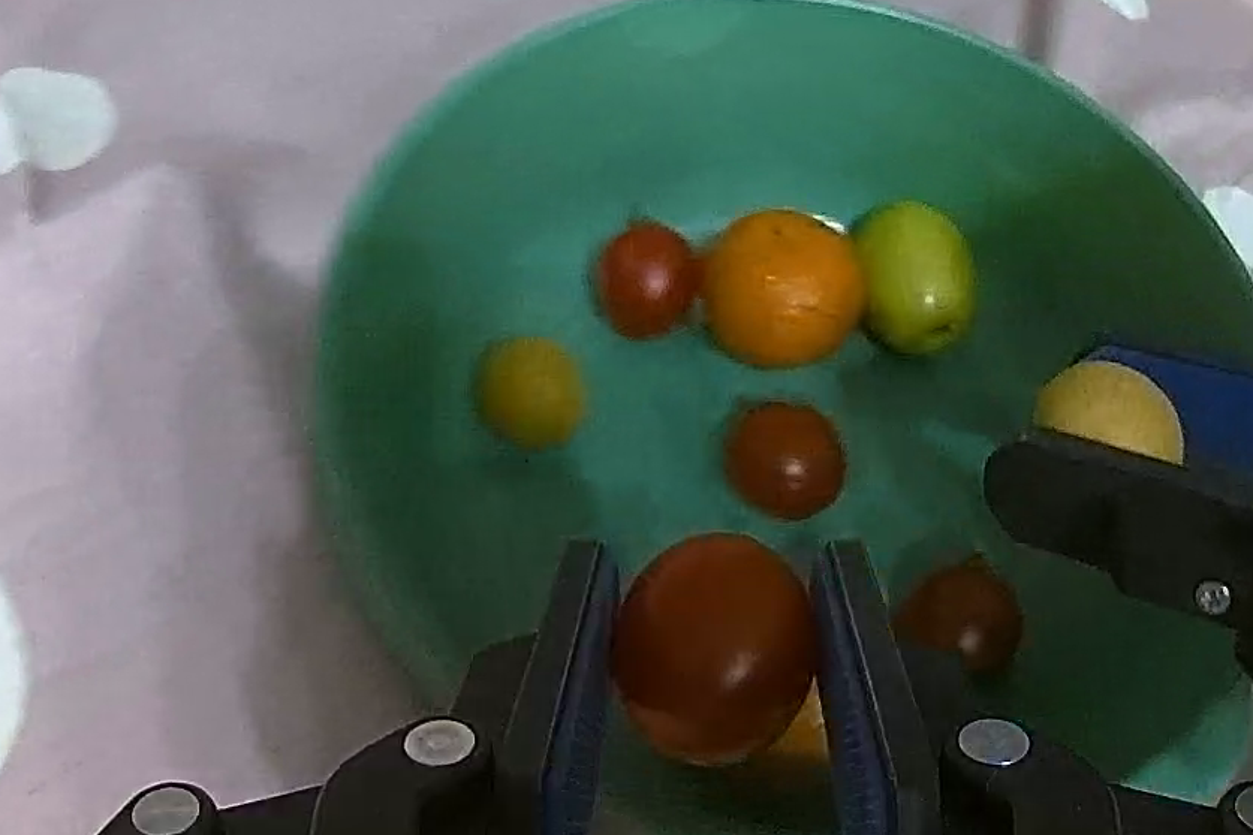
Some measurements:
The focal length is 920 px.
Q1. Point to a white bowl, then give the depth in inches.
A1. Can't see any white bowl

Q2. Give a pixel on a tan round fruit, and its distance along the optical axis in inches.
A2. [1110, 412], 5.1 inches

Q3. Find a dark red tomato. Give the pixel, then the depth in inches.
A3. [713, 644], 4.1 inches

Q4. Give a pixel on the green bowl, and its distance along the optical axis in inches.
A4. [455, 207], 8.1 inches

